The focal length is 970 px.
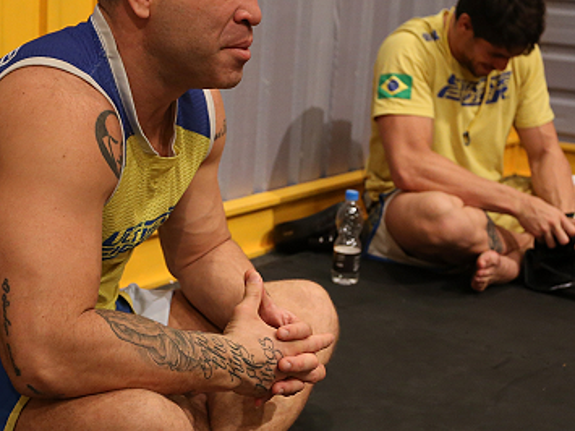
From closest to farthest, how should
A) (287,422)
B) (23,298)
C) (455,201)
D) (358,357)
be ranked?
(23,298), (287,422), (358,357), (455,201)

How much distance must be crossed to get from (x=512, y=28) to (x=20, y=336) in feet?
6.75

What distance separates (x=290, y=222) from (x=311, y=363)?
1.94 metres

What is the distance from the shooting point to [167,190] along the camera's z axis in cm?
173

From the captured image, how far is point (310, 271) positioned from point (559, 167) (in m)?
0.98

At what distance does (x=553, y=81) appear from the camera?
17.1 feet

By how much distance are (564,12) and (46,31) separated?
11.3ft

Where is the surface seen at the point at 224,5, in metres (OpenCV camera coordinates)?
(-0.10, -0.34, 1.58)

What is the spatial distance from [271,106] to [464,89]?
0.71 m

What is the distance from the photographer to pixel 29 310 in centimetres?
137

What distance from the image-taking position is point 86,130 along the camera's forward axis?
4.72 feet

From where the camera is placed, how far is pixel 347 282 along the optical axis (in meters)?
3.18

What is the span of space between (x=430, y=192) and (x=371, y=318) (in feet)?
1.77

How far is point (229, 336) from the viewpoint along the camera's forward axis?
1611 millimetres

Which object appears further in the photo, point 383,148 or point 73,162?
point 383,148

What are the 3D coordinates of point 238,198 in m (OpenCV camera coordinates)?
(-0.18, -0.06, 3.51)

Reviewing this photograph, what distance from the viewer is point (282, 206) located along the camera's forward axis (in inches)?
145

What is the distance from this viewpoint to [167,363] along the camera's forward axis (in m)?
1.50

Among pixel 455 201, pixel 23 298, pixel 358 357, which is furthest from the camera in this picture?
pixel 455 201

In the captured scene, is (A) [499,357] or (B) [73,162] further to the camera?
(A) [499,357]

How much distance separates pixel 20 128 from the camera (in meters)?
1.40

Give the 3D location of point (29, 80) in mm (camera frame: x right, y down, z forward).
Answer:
(-389, -204, 1458)

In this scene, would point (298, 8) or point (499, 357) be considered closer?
point (499, 357)
